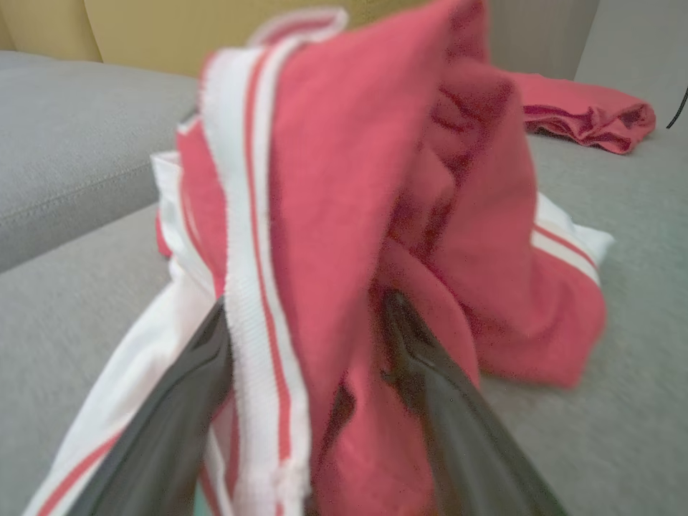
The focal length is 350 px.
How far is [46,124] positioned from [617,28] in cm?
106.8

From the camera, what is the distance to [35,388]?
0.120 m

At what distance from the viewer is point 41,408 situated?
0.369 feet

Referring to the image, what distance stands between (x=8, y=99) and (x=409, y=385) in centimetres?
93.1

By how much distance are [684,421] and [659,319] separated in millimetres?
52

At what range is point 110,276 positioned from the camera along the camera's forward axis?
0.591 ft

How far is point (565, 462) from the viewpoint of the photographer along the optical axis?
0.345 ft

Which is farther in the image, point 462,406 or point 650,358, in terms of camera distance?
point 650,358

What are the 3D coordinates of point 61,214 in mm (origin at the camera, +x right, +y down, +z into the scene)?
(-302, -47, 347)

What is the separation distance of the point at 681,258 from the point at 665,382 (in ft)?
0.335

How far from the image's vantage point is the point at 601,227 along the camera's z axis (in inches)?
8.52

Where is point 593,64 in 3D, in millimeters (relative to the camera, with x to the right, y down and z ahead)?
(539, -420, 805)

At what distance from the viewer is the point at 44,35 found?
1.345m

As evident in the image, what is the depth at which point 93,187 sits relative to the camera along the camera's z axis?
373mm

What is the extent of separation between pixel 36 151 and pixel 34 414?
443 mm

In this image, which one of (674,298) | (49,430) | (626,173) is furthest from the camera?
(626,173)

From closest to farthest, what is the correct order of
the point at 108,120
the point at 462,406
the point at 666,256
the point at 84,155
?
the point at 462,406, the point at 666,256, the point at 84,155, the point at 108,120

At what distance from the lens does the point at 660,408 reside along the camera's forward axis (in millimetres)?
122

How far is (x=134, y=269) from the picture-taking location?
0.601 ft

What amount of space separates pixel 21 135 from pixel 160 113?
19.2cm

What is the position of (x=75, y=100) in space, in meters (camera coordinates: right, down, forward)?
(-0.474, -0.281, 0.578)

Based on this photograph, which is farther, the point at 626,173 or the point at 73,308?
the point at 626,173

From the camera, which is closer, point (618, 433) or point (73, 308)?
point (618, 433)
